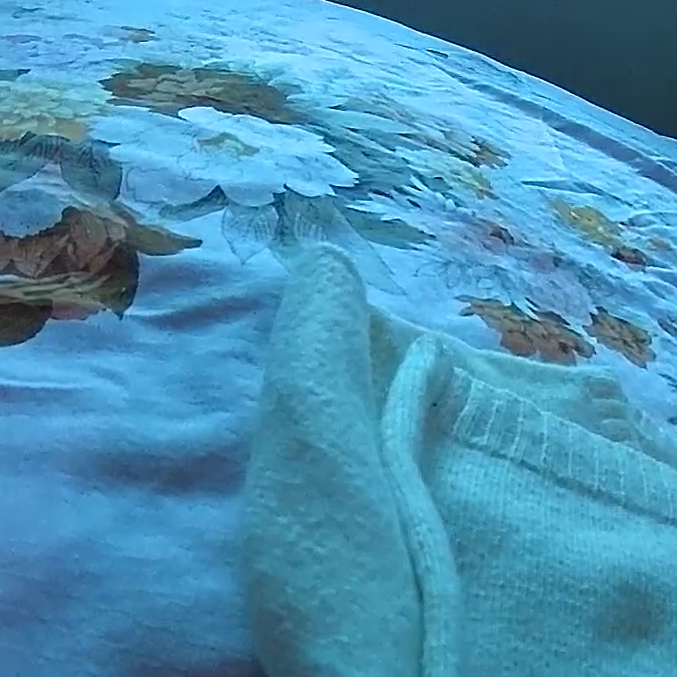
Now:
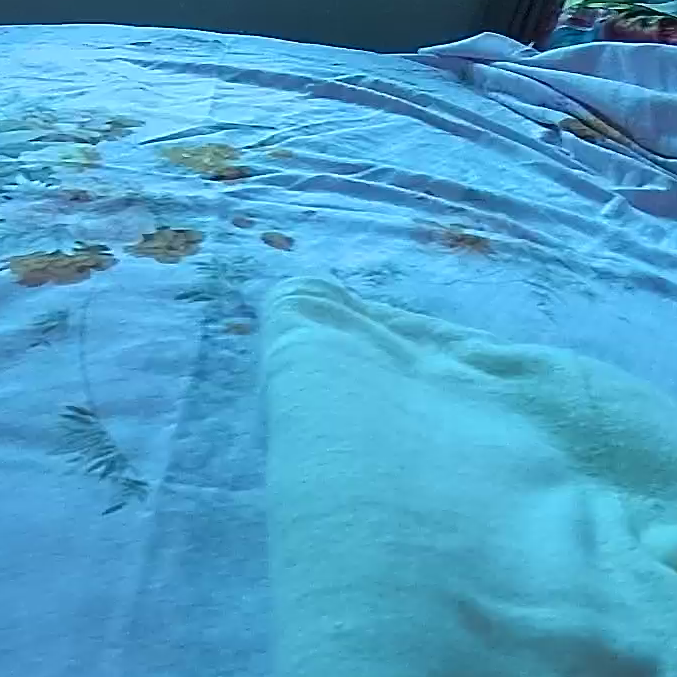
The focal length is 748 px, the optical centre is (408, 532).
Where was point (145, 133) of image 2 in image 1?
[519, 170]
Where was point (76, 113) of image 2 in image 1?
[429, 117]
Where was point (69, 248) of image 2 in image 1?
[525, 306]
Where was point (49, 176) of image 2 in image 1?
[449, 192]
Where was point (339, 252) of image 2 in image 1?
out of view
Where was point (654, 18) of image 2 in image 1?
out of view
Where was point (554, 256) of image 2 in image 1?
out of view
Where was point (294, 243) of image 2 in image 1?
out of view
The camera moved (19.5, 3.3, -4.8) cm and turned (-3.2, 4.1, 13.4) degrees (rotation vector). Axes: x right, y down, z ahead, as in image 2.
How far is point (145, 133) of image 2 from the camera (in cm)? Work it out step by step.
In image 1: (519, 170)
Lens distortion: too large to triangulate
Depth: about 51.8 cm
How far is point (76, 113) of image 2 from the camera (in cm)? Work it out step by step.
In image 1: (429, 117)
Lens distortion: too large to triangulate
Depth: about 53.4 cm
